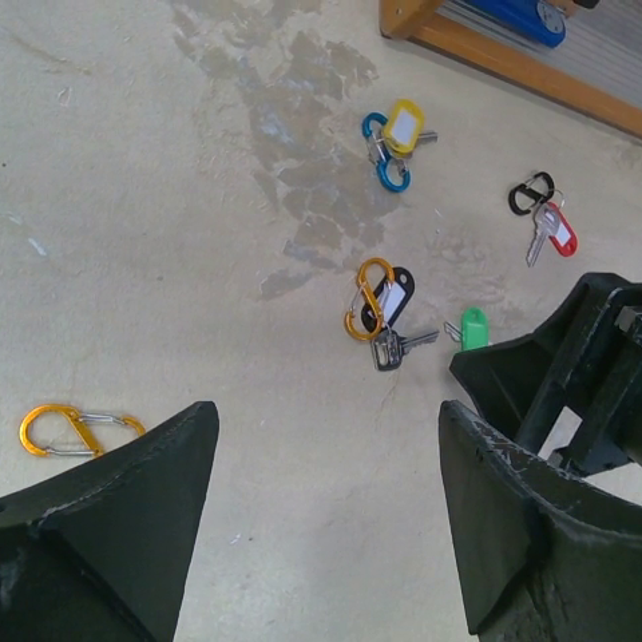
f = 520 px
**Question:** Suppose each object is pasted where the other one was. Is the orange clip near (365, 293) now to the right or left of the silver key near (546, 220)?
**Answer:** right

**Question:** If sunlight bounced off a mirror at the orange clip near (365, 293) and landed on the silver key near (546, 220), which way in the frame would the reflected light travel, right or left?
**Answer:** right

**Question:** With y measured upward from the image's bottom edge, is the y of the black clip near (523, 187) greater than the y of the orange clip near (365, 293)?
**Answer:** yes

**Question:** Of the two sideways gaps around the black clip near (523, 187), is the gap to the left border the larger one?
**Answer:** yes

